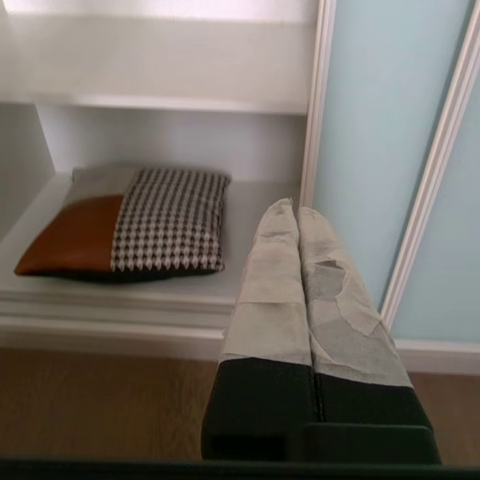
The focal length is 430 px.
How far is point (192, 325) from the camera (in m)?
0.920
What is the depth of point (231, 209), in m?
1.199
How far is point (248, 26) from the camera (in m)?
0.985
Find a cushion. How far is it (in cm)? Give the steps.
Pixel: (135, 229)
Edges: (51, 222), (221, 227)
Span in the image = √((221 - 51)² + (227 - 222)²) = 170 px
Actual span ≈ 38.8 cm
Depth = focal length × actual span / span in the image = 430 × 38.8 / 170 = 98.1 cm
